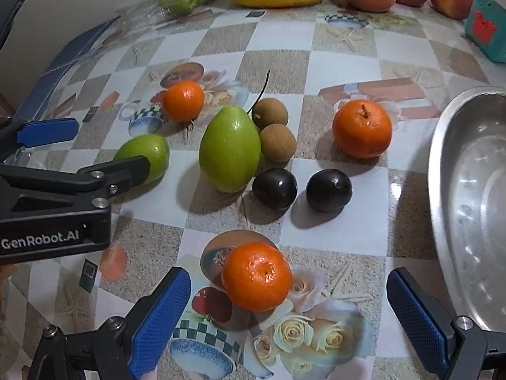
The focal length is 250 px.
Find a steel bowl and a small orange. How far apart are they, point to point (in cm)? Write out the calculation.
Steel bowl: at (494, 135), depth ≈ 16.3 cm
Small orange: at (257, 276), depth ≈ 11.9 cm
Difference in the image plane ≈ 21.8 cm
Depth difference = 16.3 - 11.9 = 4.4 cm
Distance = √(difference in the image plane² + depth difference²) = √(21.8² + 4.4²) = 22.2 cm
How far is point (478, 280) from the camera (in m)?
0.128
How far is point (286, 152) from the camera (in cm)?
16.0
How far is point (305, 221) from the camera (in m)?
0.158
